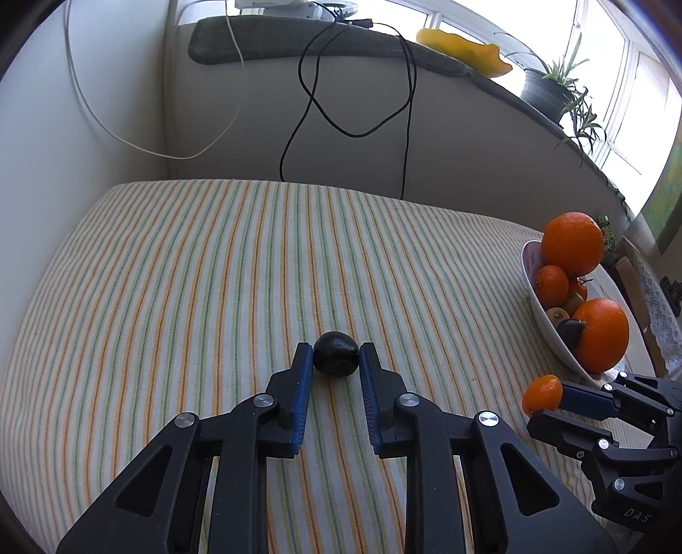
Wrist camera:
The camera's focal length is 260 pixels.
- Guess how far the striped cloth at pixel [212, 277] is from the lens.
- Roughly 149 mm.
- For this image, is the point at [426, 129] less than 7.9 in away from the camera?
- Nope.
